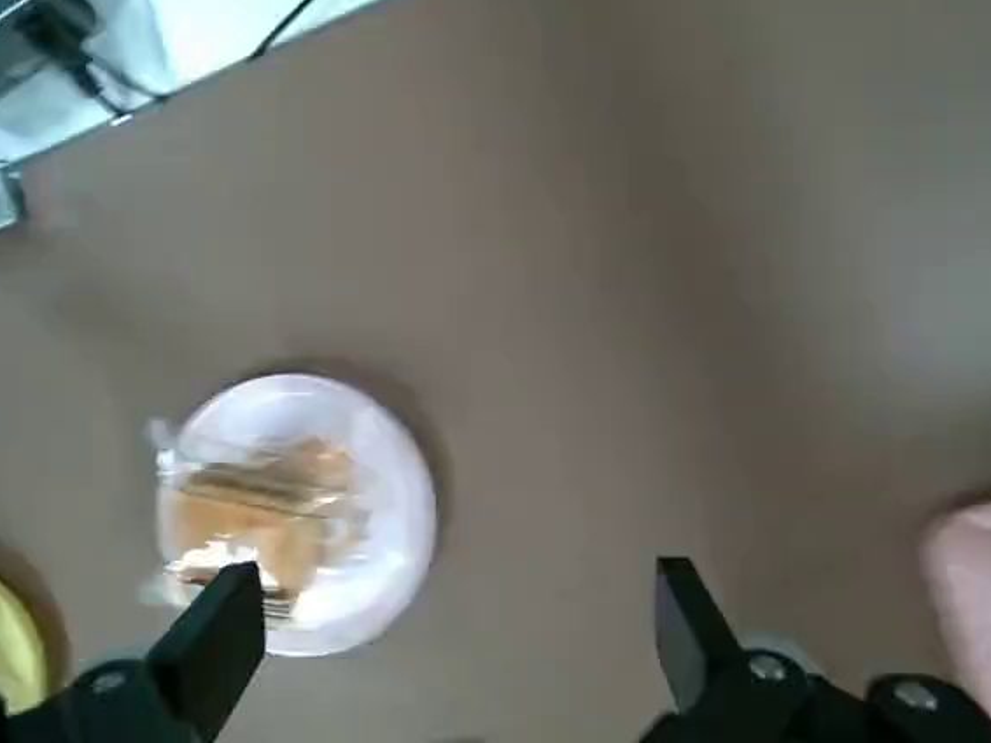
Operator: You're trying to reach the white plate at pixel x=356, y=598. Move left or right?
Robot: left
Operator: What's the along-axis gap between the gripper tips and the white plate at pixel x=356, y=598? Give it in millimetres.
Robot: 270
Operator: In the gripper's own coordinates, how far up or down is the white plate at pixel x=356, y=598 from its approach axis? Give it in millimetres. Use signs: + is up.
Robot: -156
